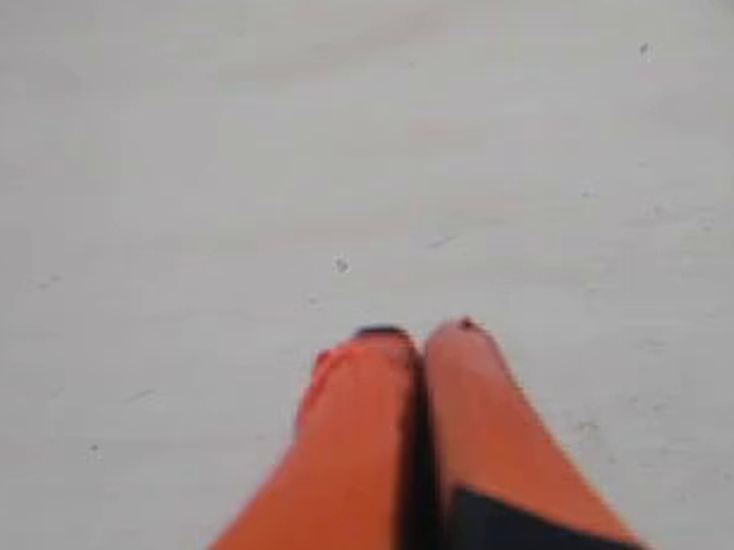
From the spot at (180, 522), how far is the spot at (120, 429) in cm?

4.1 centimeters.

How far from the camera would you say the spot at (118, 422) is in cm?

36.5 centimeters.

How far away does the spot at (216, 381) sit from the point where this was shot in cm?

37.3 centimeters.

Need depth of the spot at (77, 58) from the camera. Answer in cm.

53.3 centimeters.

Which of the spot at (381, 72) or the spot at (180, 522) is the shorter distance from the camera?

The spot at (180, 522).

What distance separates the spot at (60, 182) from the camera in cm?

46.1 centimeters.

